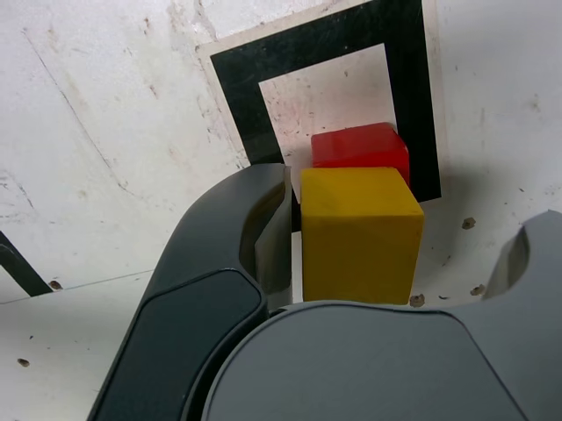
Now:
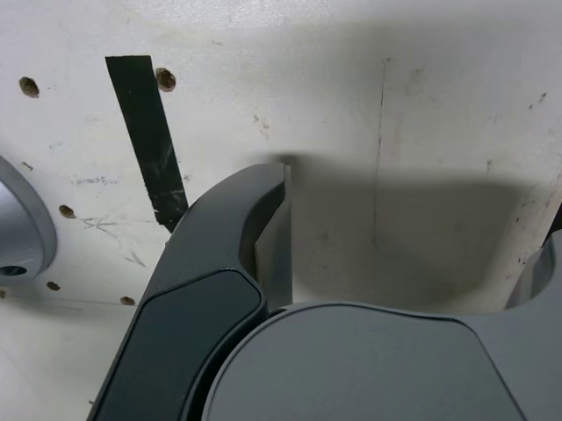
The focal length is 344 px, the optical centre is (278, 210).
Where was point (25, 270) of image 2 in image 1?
out of view
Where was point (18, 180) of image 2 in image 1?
out of view
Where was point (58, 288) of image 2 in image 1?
out of view
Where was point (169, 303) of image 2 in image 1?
on the gripper
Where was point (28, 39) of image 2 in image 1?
out of view
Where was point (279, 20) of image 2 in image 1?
out of view
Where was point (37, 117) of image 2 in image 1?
out of view
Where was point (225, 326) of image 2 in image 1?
on the gripper
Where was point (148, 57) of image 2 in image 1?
out of view
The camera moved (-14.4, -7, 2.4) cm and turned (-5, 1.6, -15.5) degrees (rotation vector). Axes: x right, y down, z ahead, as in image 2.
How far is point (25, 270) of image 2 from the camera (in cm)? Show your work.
Same point in image 1: out of view, so can't triangulate
Depth by eye ≈ 19.7 cm
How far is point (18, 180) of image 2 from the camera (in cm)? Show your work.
Same point in image 1: out of view, so can't triangulate
Depth by eye ≈ 17.2 cm
